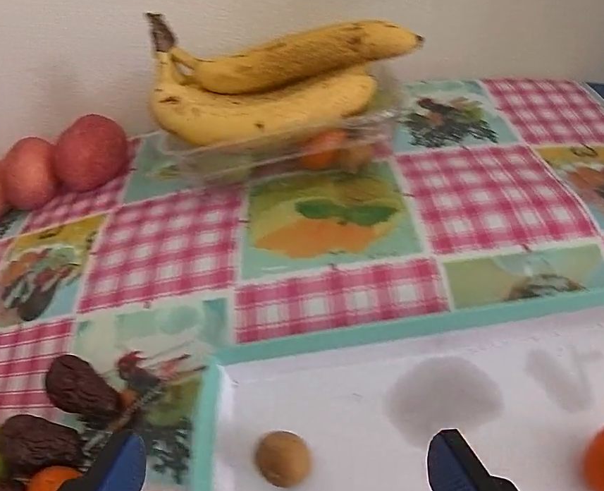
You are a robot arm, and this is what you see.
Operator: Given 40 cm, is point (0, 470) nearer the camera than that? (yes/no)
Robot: yes
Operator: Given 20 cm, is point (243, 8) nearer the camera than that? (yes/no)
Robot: no
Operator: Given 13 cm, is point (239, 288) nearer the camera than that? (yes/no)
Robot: no
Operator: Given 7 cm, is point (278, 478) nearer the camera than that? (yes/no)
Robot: no
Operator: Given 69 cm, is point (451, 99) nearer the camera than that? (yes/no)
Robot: yes
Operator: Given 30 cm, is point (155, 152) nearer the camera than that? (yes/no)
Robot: no
